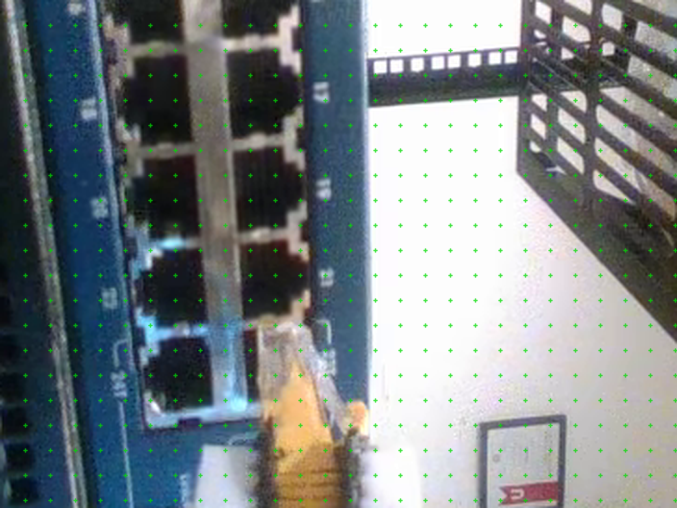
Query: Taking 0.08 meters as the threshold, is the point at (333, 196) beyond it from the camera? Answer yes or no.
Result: yes
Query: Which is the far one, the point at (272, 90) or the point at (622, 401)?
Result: the point at (622, 401)
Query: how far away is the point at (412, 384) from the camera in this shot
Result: 3.515 meters
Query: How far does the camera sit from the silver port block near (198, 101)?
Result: 0.153 meters
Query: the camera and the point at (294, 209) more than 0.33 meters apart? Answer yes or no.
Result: no
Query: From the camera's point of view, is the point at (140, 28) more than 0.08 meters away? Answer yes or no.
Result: yes
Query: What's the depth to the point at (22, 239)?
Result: 0.147 meters
